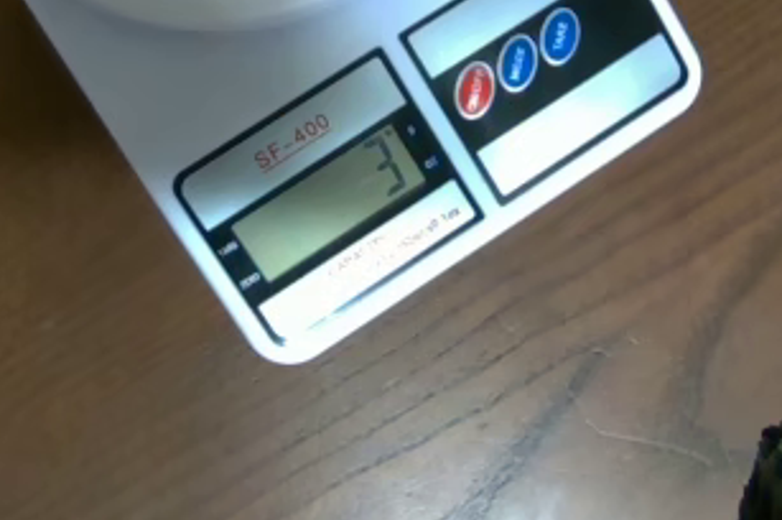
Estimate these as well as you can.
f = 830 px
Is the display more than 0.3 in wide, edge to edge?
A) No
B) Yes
B
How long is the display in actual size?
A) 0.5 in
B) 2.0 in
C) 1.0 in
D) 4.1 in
B
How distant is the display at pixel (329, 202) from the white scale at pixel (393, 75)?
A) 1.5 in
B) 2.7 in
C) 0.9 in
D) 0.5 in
A
